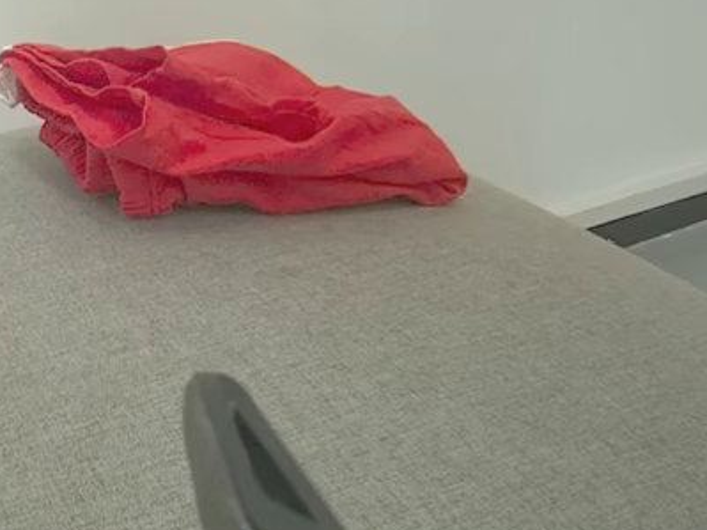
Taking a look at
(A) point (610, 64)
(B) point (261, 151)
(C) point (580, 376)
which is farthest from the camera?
(A) point (610, 64)

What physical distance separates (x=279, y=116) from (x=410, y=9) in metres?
0.43

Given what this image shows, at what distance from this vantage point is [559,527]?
0.767 feet

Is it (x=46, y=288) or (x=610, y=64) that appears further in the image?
(x=610, y=64)

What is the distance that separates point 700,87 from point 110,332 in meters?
0.82

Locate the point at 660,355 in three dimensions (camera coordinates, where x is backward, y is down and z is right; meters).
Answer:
(-0.302, 0.028, 0.087)

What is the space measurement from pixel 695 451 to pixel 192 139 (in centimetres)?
18.7

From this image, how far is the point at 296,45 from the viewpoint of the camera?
2.367 ft

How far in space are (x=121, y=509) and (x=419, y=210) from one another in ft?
0.66

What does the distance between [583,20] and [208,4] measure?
0.35 meters

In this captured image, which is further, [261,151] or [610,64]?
[610,64]

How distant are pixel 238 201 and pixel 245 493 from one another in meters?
0.27

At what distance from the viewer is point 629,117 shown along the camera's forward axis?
0.95m

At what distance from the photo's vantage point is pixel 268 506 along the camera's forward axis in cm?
9.0

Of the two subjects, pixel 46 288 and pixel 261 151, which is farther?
pixel 261 151

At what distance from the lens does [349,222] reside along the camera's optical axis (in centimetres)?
36.5

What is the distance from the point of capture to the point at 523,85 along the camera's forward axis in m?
0.86

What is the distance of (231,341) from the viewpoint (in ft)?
0.94

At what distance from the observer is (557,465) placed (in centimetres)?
25.3

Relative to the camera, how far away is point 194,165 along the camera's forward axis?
32.6 centimetres

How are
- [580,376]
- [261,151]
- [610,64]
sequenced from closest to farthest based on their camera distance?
[580,376]
[261,151]
[610,64]

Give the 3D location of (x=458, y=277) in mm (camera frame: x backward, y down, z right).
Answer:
(-334, 5, 34)

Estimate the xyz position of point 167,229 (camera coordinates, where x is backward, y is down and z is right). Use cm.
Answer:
(-34.8, -1.6, -7.1)
